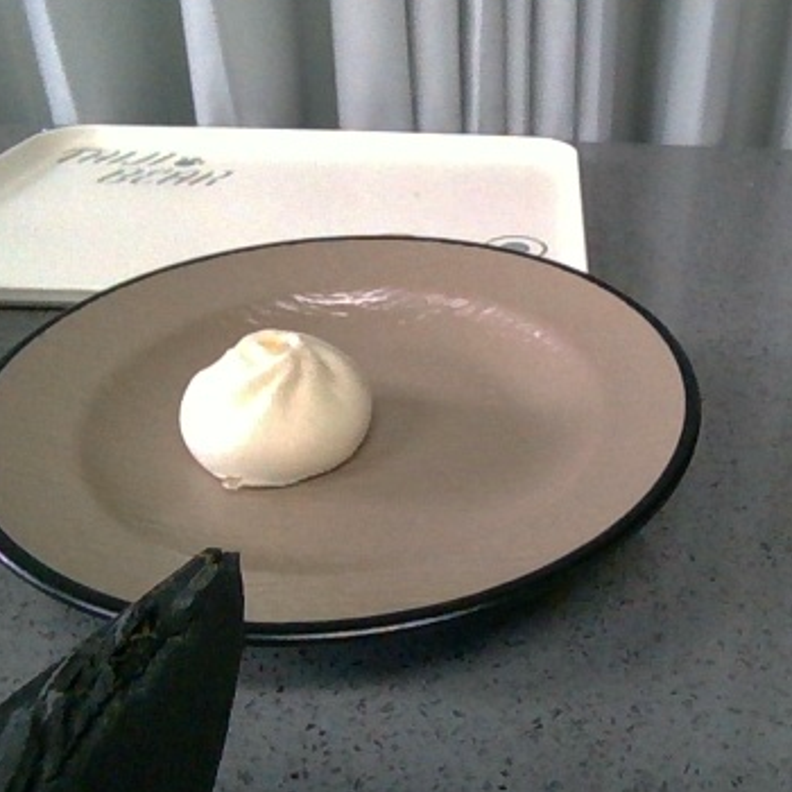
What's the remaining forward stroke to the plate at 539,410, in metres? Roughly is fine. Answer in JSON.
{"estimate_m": 0.19}
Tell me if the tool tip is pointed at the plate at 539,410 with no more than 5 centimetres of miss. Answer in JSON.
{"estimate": false}
